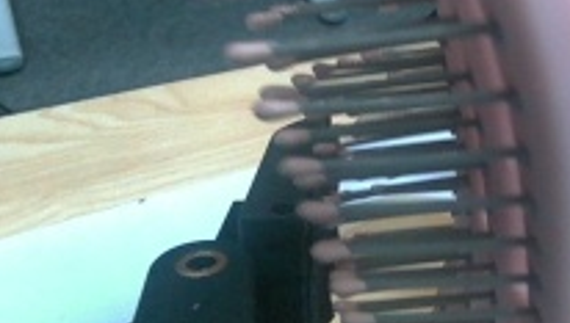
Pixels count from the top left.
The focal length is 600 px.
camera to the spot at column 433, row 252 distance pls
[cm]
7.2 cm, roughly.
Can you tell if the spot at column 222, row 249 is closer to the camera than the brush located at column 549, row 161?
nope
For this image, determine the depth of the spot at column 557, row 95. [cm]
Approximately 5.4 cm.
